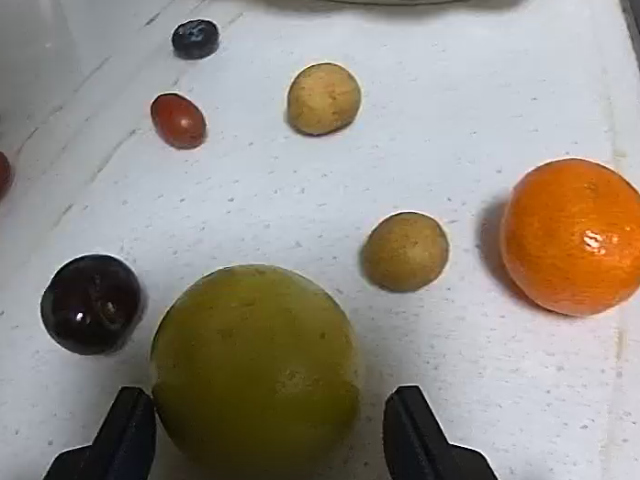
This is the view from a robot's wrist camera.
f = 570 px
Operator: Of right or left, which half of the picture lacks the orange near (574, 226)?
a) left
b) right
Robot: a
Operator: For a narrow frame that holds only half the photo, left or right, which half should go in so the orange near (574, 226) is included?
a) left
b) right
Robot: b
